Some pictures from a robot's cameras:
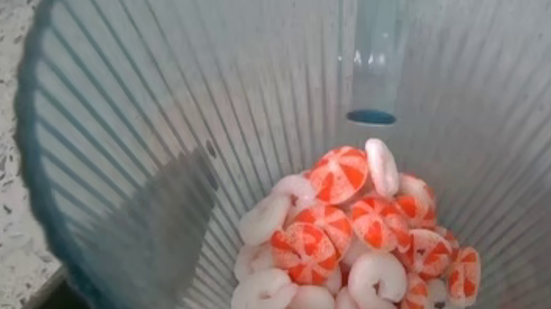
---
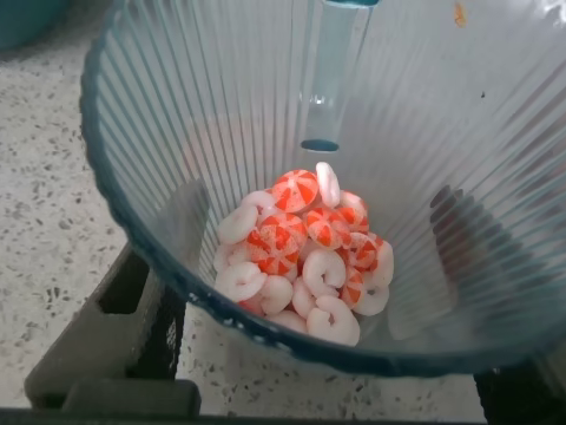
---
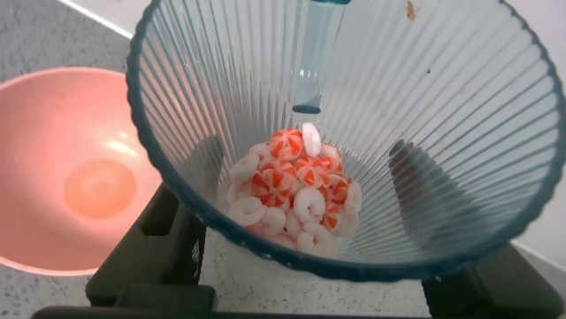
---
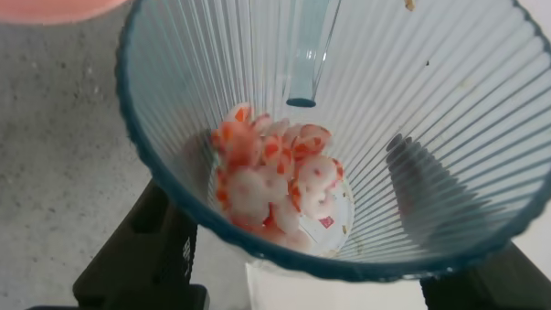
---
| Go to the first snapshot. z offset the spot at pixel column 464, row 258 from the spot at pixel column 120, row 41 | 0.8 inches |
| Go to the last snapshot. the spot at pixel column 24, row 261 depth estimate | 7.5 inches |
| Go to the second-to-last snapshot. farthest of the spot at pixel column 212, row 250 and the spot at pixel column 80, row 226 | the spot at pixel column 212, row 250 |
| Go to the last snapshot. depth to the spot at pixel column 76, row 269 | 9.1 inches |
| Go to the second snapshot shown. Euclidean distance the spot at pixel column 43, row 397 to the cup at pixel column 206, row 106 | 3.5 inches |
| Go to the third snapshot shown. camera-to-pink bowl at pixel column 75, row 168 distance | 9.4 inches |
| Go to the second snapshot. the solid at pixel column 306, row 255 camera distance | 4.7 inches |
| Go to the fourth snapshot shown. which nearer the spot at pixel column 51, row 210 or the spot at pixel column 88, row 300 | the spot at pixel column 88, row 300 |
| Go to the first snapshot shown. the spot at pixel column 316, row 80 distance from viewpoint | 5.7 inches |
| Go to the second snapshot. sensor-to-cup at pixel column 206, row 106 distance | 4.8 inches |
